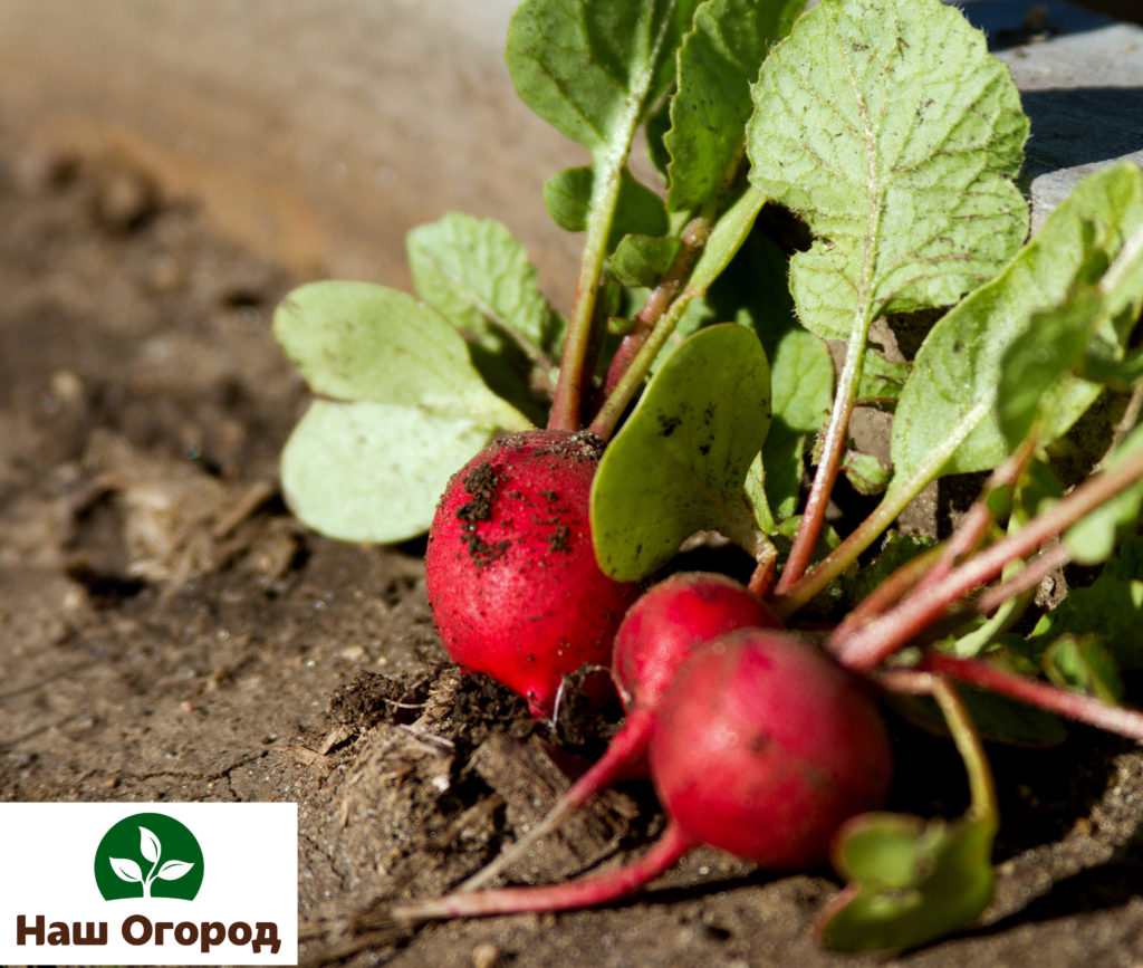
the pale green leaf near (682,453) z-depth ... 0.203 metres
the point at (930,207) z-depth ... 0.216 metres
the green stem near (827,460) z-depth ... 0.212 metres
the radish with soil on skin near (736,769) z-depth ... 0.179 metres
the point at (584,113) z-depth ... 0.236 metres
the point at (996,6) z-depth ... 0.310 metres
